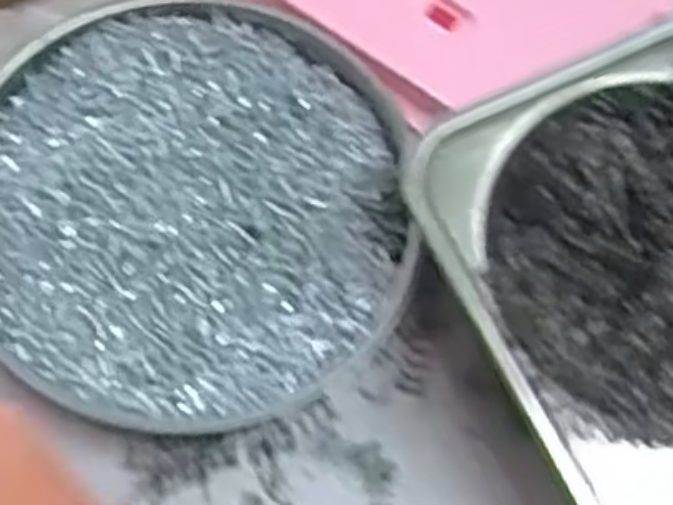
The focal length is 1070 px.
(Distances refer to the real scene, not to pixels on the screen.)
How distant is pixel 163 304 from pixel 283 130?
0.07 m

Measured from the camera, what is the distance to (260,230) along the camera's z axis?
1.037ft

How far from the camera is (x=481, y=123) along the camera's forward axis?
0.962 feet

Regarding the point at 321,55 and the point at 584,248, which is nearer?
the point at 584,248

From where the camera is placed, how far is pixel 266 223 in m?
0.32

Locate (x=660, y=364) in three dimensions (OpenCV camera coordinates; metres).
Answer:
(0.084, 0.029, 0.285)

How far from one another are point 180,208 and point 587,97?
0.12 meters

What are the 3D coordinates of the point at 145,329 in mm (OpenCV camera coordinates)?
(-54, 22, 297)

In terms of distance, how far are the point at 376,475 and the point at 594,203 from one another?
0.313ft

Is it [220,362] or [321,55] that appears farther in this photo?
[321,55]

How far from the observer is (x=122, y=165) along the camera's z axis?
309mm

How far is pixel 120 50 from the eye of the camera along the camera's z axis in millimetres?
323

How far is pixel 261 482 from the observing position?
29.7 cm

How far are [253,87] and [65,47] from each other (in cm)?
5.9

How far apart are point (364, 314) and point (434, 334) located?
3.0 cm

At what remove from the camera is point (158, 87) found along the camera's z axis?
32.2cm

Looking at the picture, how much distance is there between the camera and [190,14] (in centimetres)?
32.9

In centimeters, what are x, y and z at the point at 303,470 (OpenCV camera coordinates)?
(-0.9, 6.1, 30.0)

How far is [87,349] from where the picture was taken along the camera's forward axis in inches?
11.48

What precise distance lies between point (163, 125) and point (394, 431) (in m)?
0.11
